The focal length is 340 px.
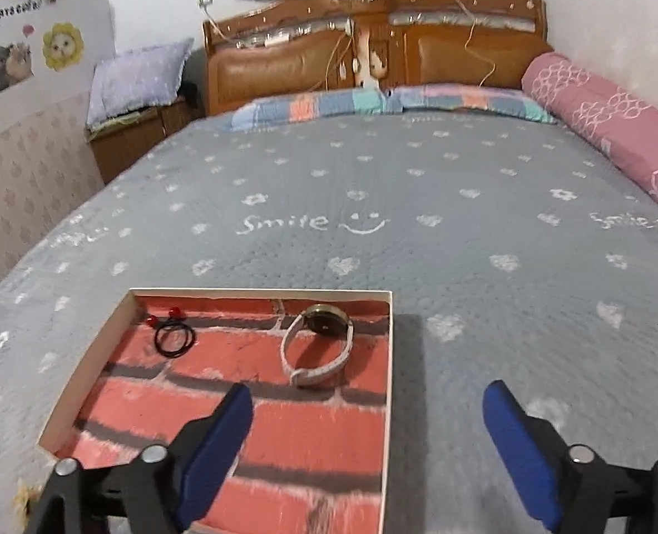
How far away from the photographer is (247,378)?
30.3 centimetres

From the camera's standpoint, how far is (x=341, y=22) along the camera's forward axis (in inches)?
54.80

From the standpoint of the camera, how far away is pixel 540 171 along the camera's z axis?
63.2 centimetres

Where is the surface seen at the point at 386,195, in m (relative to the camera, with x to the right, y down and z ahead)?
(0.100, -0.127, 0.590)

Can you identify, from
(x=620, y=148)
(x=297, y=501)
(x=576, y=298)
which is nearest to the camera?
(x=297, y=501)

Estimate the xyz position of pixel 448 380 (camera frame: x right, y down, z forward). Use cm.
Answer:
(10.2, 9.8, 27.2)

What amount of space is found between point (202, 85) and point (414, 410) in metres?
1.960

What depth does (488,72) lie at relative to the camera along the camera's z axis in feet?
4.192

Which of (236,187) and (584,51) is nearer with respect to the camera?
(236,187)

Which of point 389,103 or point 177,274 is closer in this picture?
point 177,274

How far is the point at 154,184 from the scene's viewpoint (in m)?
0.853

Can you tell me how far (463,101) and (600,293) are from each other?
3.493 feet

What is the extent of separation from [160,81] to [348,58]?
0.948m

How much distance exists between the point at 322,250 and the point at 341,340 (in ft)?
0.553

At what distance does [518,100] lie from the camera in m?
1.086

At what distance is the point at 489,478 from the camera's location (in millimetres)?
192

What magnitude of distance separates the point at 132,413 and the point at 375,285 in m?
0.301

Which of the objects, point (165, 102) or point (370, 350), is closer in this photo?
point (370, 350)

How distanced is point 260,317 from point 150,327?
0.146 meters

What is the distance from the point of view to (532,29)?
47.89 inches

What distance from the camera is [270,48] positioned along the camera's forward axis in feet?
4.833

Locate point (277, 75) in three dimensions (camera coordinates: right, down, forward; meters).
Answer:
(-0.273, -0.936, 1.483)

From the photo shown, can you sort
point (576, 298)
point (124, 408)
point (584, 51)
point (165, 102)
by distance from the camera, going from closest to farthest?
point (124, 408), point (576, 298), point (584, 51), point (165, 102)
